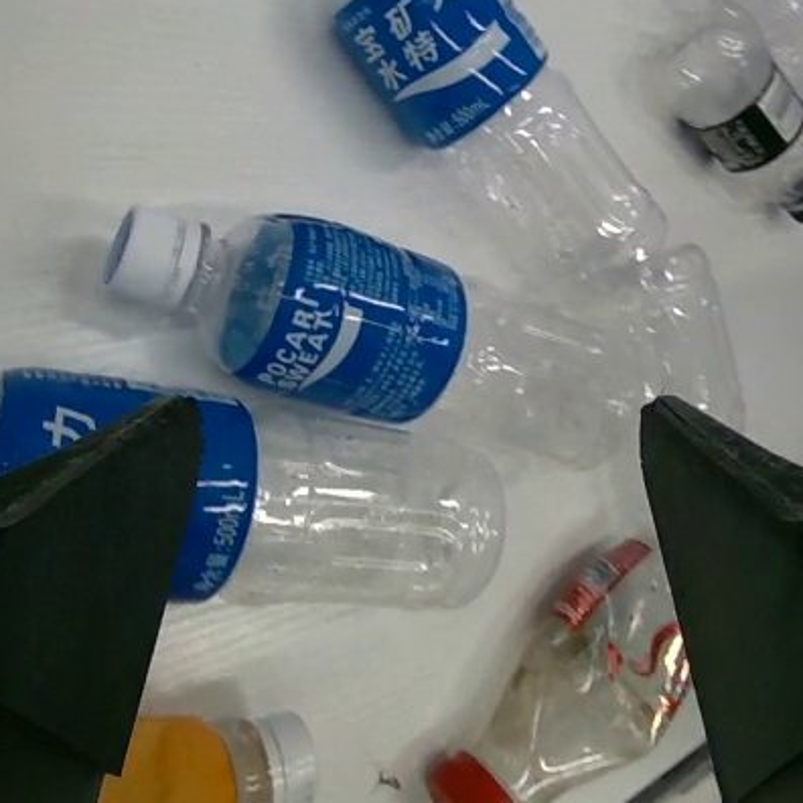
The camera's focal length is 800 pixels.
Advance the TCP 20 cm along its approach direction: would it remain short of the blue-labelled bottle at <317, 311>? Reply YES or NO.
NO.
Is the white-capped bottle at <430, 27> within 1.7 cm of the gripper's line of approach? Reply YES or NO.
NO.
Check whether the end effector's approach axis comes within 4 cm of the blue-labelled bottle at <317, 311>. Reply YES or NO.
NO.
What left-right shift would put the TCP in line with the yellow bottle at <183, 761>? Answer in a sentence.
The left-right offset of the yellow bottle at <183, 761> with respect to the end effector is 6.8 cm left.
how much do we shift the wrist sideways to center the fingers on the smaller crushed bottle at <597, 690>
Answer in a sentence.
To line the gripper up with the smaller crushed bottle at <597, 690>, it needs to move 6.7 cm right.
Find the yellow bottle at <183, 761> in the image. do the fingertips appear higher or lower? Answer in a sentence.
The fingertips are higher in the image.
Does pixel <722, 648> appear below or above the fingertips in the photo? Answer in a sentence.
Pixel <722, 648> appears below the fingertips in the photo.
